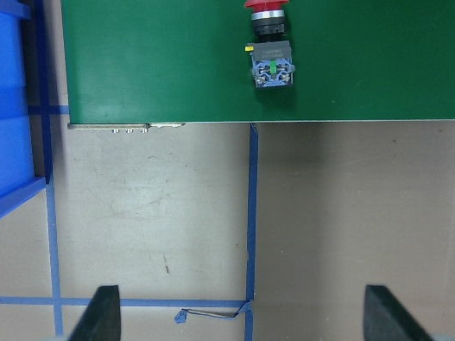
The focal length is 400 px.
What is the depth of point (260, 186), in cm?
47.0
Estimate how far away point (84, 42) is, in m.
0.377
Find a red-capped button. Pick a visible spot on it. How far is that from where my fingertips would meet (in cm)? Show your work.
Where the fingertips would meet: pixel (245, 292), depth ≈ 16.0 cm
Red-capped button: pixel (270, 3), depth ≈ 36.5 cm
Ahead = object depth - fingertip depth = 36.5 - 16.0 = 20.5 cm
Right of the fingertips ≈ 3.9 cm
Down from the fingertips ≈ -19.1 cm
Total distance = √(ahead² + right² + down²) = √(20.5² + 3.9² + (-19.1)²) = 28.3 cm
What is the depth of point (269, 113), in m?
0.386
